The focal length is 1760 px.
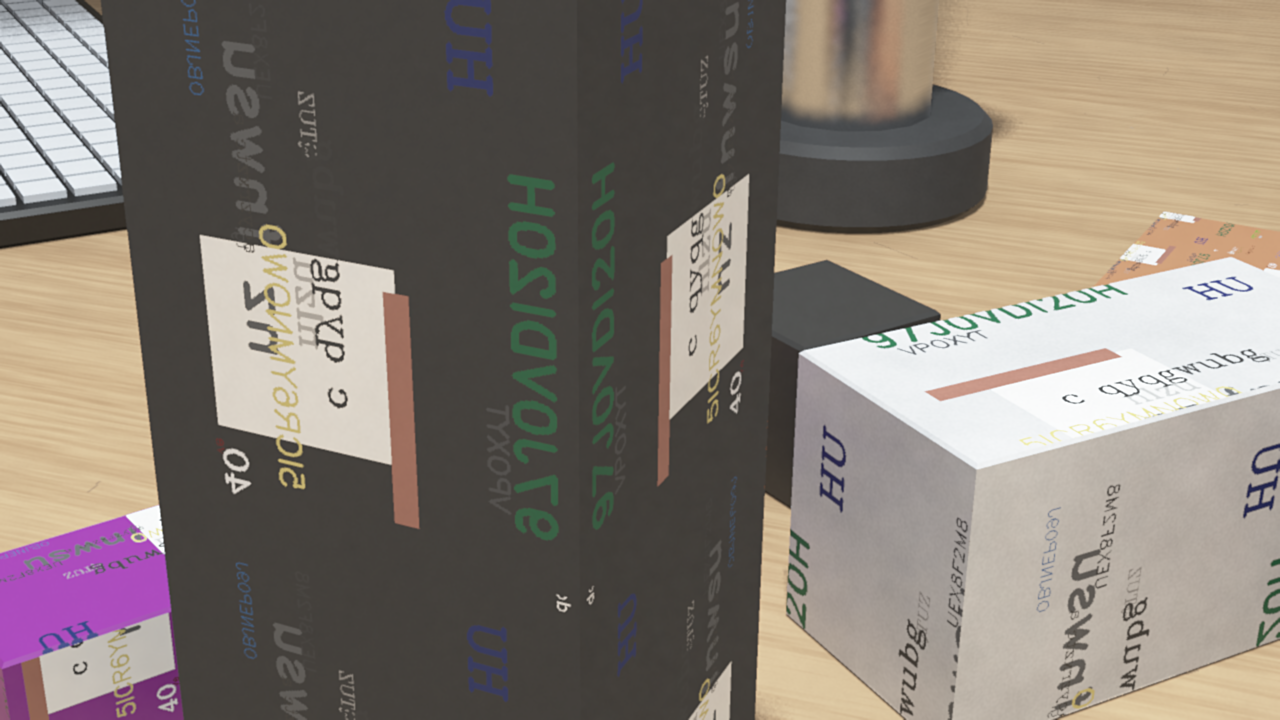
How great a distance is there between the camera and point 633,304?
0.795 feet

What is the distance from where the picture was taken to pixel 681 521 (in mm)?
276

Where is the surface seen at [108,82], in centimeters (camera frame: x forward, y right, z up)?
(82.0, -24.8, 13.0)

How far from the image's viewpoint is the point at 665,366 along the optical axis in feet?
0.845

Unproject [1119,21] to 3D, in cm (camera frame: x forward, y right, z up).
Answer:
(102.7, 28.0, 19.8)

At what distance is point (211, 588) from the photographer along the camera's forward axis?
0.274 m

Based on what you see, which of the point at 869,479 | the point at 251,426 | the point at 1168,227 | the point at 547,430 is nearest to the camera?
the point at 547,430

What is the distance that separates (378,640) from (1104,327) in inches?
8.75

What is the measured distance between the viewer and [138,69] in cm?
24.1

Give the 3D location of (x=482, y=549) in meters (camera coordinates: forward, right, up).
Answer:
(0.247, -0.022, -0.027)

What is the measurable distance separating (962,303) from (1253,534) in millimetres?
228

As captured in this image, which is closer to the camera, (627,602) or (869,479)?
(627,602)

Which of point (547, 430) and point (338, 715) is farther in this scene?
point (338, 715)

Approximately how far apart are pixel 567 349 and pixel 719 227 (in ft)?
0.159

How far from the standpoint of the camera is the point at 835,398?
39.5cm

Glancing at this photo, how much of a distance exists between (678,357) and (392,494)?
0.154 ft

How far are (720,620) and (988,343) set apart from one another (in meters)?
0.135

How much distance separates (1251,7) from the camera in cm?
106.5

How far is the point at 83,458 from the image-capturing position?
1.665 feet

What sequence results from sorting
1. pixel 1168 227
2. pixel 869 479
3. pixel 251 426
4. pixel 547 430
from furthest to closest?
pixel 1168 227 → pixel 869 479 → pixel 251 426 → pixel 547 430

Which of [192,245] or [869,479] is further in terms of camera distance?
[869,479]

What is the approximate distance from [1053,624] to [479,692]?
0.553 feet

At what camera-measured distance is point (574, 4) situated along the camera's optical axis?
0.689 ft
